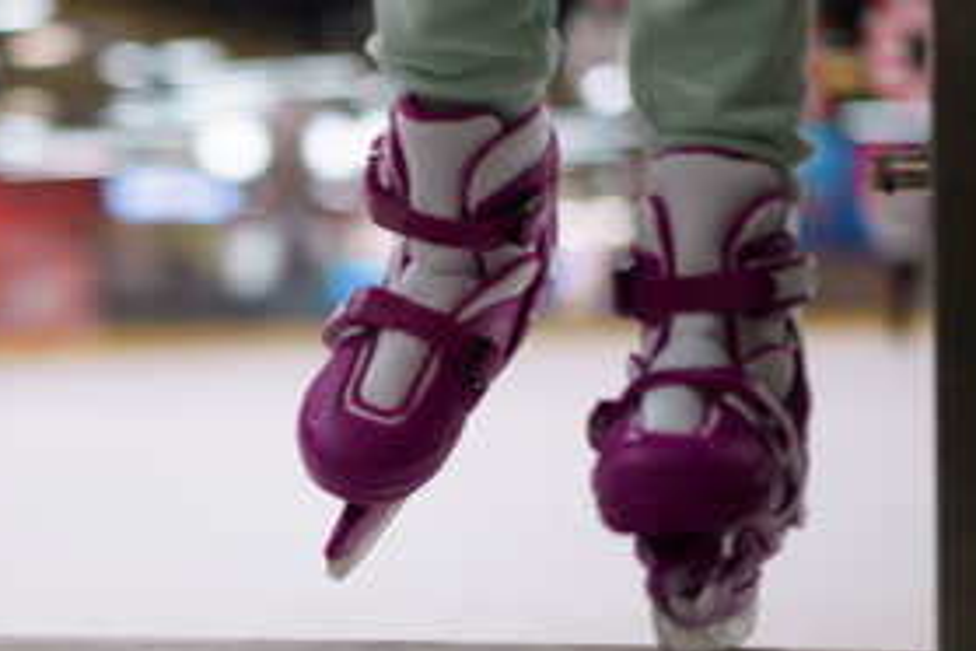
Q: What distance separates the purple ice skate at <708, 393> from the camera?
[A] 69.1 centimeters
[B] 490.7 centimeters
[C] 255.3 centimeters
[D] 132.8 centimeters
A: D
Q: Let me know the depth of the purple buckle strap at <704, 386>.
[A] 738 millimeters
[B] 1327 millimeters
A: B
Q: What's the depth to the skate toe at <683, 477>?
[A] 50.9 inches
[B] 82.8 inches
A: A
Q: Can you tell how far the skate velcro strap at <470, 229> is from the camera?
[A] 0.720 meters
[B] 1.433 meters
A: B
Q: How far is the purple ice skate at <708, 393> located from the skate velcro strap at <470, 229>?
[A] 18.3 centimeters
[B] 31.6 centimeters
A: A
